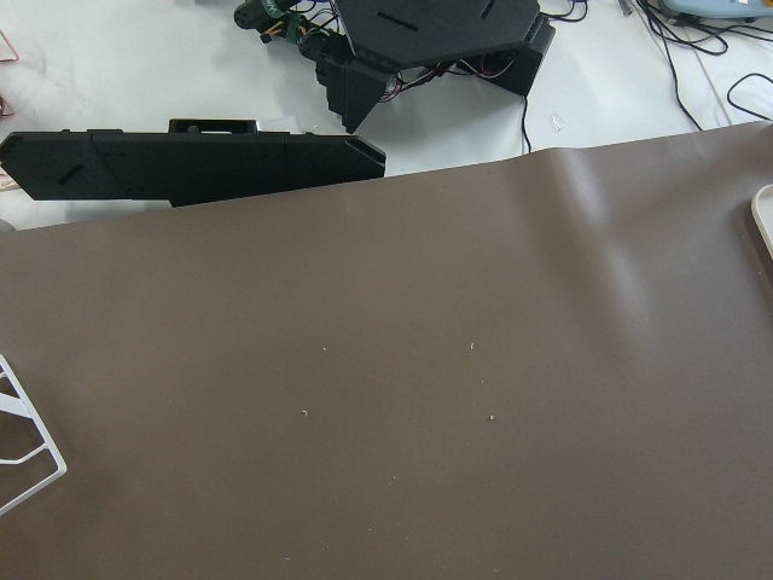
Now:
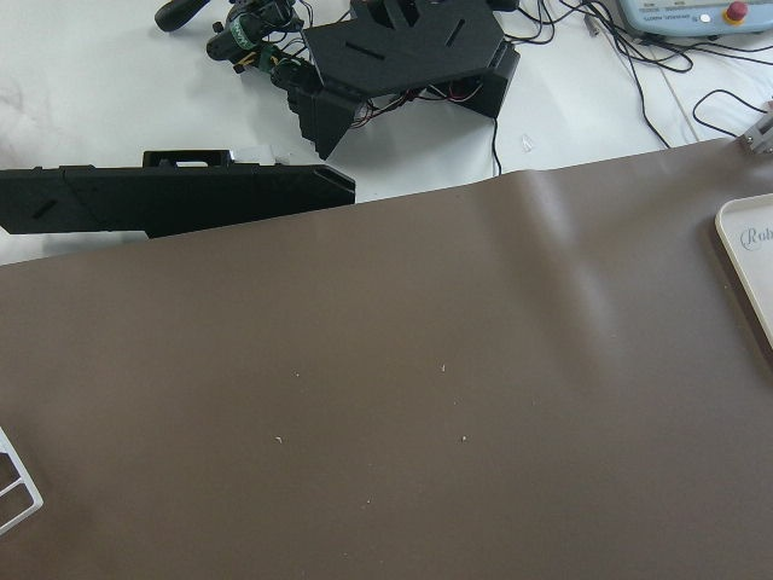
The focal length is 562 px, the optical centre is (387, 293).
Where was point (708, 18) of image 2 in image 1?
[745, 0]
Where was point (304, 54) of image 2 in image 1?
[333, 25]
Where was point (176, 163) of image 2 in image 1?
[202, 132]
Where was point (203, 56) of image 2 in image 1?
[229, 24]
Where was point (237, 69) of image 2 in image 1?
[264, 39]
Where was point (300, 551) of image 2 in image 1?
[324, 525]
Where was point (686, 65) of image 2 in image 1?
[721, 48]
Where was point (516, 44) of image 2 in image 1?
[550, 19]
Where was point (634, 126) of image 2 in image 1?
[666, 108]
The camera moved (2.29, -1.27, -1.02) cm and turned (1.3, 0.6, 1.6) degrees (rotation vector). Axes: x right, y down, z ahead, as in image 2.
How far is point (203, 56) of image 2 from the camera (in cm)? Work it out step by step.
Same point in image 1: (229, 24)
Lens distortion: small
With the camera's turn undone = (229, 24) rotated by (-1.3, -0.6, -1.6) degrees = (217, 43)
Disparity in x = 217 - 203 = 14 px
Pixels from centre = 217 - 387 = -170 px
Depth = (focal length · move right - pixels from centre · move ahead) / disparity = (562 · 2.29 - (-170) · (-1.02)) / 14 = (1286.98 - 173.4) / 14 = 1113.58 / 14 = 79.5 cm
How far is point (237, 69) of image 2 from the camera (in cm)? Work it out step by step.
Same point in image 1: (264, 39)
Lens distortion: small
With the camera's turn undone = (264, 39) rotated by (-1.3, -0.6, -1.6) degrees = (252, 57)
Disparity in x = 252 - 237 = 15 px
Pixels from centre = 252 - 387 = -135 px
Depth = (focal length · move right - pixels from centre · move ahead) / disparity = (562 · 2.29 - (-135) · (-1.02)) / 15 = (1286.98 - 137.7) / 15 = 1149.28 / 15 = 76.6 cm
